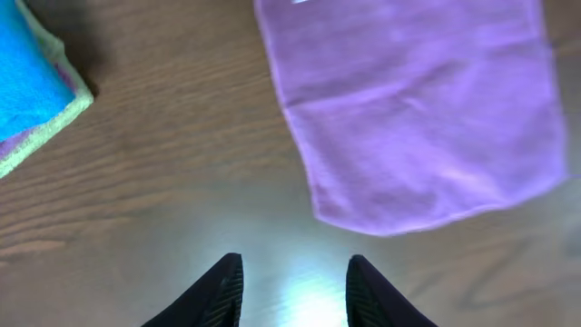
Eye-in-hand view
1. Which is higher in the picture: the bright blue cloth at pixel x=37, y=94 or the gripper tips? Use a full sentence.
The bright blue cloth at pixel x=37, y=94 is higher in the picture.
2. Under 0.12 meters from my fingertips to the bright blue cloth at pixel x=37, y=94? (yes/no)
no
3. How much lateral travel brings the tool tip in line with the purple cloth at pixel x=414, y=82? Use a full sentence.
The lateral offset of the purple cloth at pixel x=414, y=82 from the gripper fingertips is 0.130 meters right.
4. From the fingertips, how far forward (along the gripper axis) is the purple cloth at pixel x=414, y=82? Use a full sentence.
Along the tool axis, the purple cloth at pixel x=414, y=82 sits beyond the tool tip by 0.250 meters.
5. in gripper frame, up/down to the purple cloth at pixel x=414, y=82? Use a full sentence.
The vertical component of the purple cloth at pixel x=414, y=82's offset from the gripper axis, in the wrist image, is 0.013 meters up.
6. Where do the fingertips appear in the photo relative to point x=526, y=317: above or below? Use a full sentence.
In the photo, the fingertips are above point x=526, y=317.
